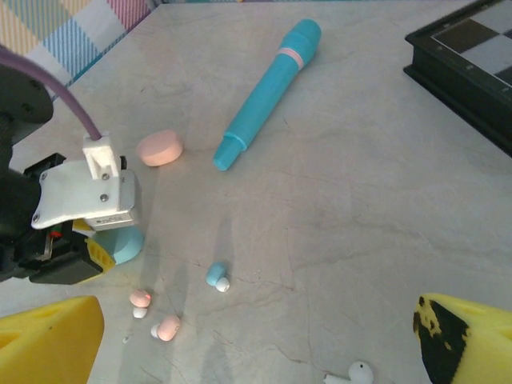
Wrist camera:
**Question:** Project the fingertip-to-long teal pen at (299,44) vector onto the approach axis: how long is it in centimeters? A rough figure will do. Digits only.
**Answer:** 37

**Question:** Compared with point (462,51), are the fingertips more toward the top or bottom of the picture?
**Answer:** bottom

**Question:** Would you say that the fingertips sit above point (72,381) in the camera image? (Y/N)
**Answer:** Y

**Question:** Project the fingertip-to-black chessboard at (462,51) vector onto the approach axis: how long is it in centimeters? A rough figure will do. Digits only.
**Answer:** 25

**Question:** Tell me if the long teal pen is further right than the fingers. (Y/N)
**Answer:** Y

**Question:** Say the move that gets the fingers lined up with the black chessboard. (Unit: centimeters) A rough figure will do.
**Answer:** 19 to the right, then 6 up

